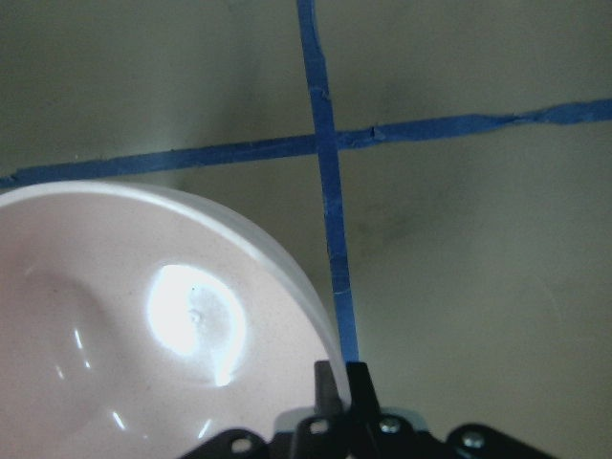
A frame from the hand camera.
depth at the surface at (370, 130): 8.4 inches
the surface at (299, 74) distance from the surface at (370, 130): 1.7 inches
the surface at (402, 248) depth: 9.1 inches
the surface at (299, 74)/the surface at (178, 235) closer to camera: the surface at (178, 235)
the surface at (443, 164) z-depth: 8.5 inches
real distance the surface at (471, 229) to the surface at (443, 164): 1.5 inches
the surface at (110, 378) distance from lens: 7.8 inches
